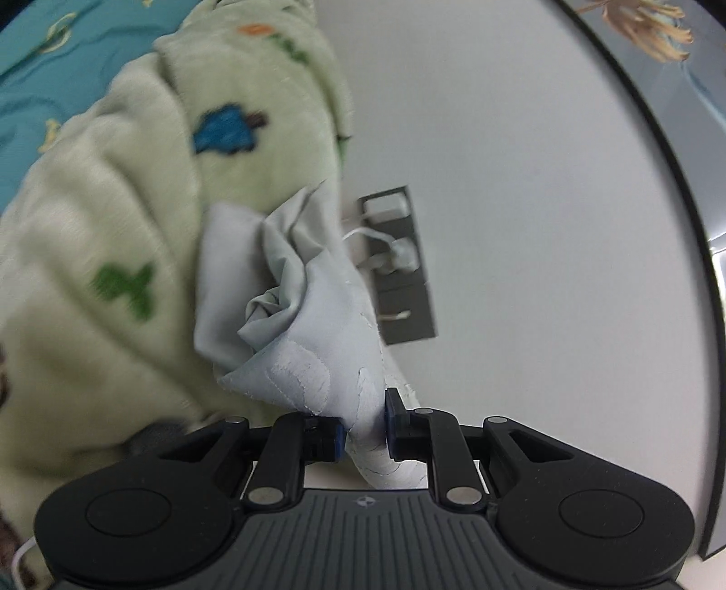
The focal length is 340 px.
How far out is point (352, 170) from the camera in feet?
1.826

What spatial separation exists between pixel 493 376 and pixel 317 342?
1.348 feet

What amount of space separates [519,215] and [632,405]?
35.0cm

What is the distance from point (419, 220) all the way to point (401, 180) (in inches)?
3.16

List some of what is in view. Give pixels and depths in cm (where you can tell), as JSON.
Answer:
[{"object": "grey wall socket", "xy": [399, 268], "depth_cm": 49.8}, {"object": "pale grey-blue garment", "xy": [291, 318]}, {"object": "pale green fleece blanket", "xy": [114, 227], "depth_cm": 12.3}, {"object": "teal sheet", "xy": [55, 68]}]

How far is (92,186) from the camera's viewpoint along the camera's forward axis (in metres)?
0.116

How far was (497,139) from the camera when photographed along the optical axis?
485mm

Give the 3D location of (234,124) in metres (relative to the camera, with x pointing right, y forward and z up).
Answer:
(-0.086, 0.183, 0.125)

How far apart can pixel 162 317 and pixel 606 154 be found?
0.646 metres

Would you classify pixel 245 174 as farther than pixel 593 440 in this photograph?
No

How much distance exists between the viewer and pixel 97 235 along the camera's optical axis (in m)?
0.116

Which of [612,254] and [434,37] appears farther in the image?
[434,37]

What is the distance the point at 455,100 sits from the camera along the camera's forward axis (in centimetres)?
51.2

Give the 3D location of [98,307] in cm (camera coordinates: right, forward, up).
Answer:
(-11.9, 11.5, 0.4)

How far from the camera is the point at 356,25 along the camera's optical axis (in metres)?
0.599

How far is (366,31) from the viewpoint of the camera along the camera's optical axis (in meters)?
0.588

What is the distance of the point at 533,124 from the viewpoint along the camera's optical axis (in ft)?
1.533

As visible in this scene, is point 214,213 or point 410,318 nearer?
point 214,213
